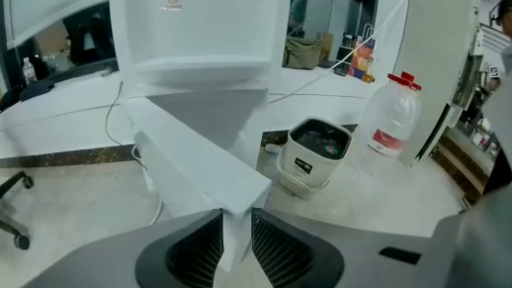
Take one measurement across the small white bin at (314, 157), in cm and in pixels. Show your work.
Physical size ≈ 18.0 cm
Edges: (285, 141), (334, 170)
Apparent size = √((334 − 285)² + (170 − 141)²) = 57 px
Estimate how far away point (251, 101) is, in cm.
36.2
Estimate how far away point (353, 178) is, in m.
0.60
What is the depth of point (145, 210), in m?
0.45
